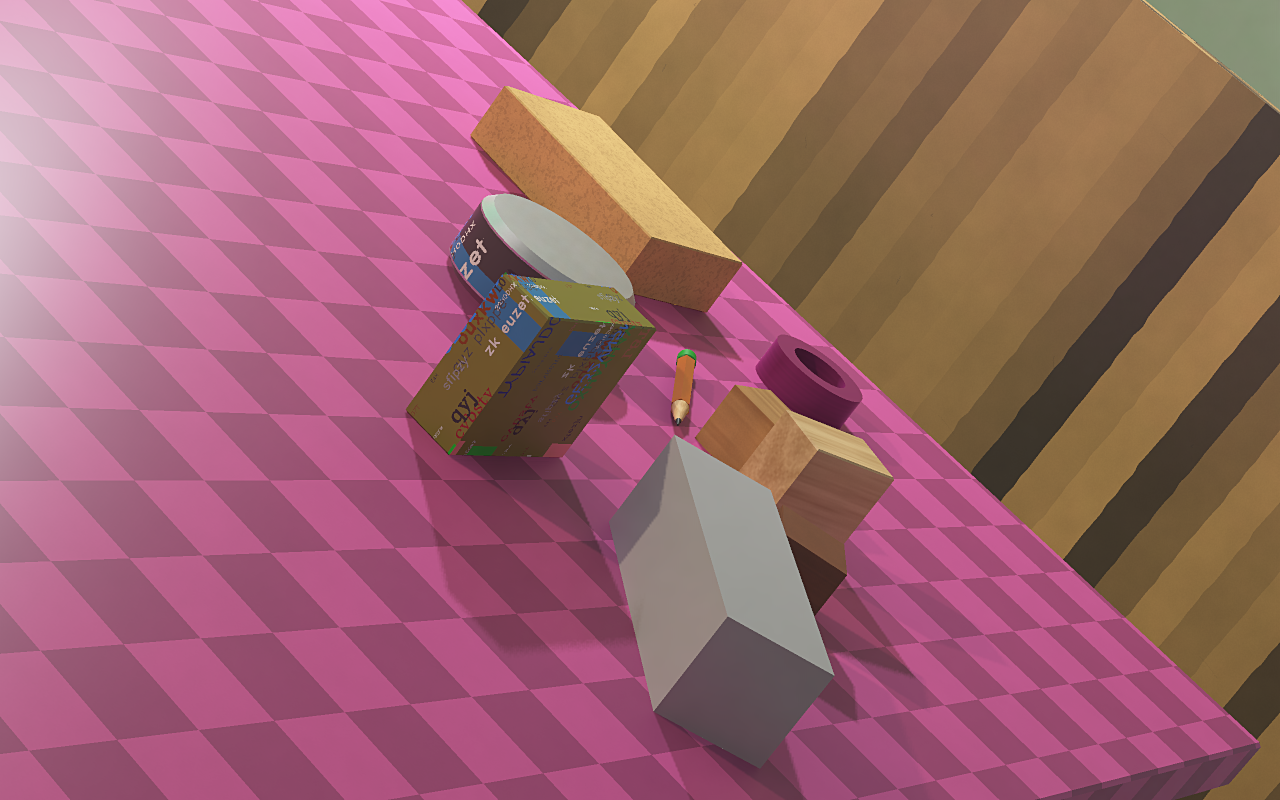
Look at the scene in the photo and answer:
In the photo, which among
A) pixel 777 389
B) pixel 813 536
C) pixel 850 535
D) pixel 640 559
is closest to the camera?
pixel 640 559

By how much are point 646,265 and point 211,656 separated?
0.601 metres

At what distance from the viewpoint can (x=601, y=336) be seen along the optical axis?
1177 mm

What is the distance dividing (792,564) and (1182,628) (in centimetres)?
71.3

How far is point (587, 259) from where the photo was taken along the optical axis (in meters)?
1.356

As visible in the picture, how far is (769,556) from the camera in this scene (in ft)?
3.738

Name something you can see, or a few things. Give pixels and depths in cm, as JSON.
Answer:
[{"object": "block", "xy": [718, 603], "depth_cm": 107.2}, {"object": "pencil", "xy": [683, 384], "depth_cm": 138.1}]

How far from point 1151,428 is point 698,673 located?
0.806 meters

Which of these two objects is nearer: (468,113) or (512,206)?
(512,206)

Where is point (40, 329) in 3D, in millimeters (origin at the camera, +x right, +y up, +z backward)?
(-207, 24, -1022)

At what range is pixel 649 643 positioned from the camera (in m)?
1.108

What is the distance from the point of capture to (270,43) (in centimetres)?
145.5

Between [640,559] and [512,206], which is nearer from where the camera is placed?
[640,559]

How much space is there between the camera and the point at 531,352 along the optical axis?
1144 millimetres

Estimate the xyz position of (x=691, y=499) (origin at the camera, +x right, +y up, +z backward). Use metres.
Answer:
(0.020, -0.038, -1.141)

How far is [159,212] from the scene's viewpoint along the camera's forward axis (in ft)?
3.870

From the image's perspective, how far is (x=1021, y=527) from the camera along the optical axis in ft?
5.140

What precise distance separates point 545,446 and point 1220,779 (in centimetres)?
47.1
